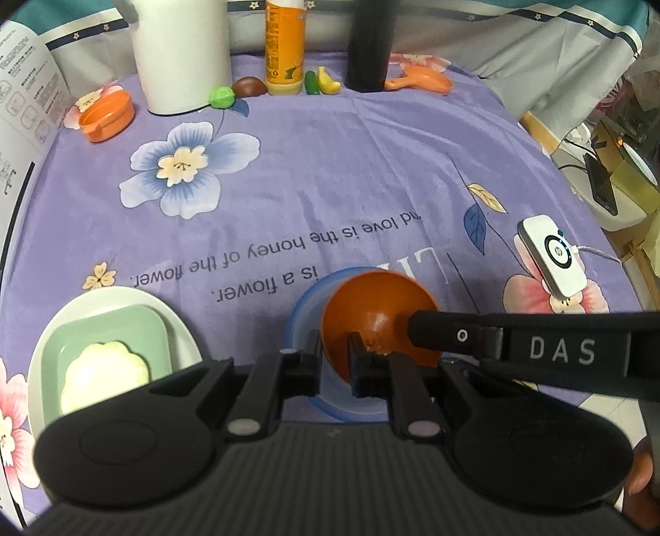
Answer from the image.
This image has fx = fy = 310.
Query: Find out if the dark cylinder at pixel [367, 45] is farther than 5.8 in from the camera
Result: yep
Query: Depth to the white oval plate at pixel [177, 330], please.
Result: 19.7 cm
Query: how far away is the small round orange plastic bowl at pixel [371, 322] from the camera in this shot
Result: 16.6 cm
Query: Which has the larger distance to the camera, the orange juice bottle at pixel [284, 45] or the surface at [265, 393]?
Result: the orange juice bottle at pixel [284, 45]
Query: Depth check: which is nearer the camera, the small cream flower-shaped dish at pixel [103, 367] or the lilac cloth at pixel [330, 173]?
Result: the small cream flower-shaped dish
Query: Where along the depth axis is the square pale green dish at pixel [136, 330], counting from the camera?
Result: 19.8 cm
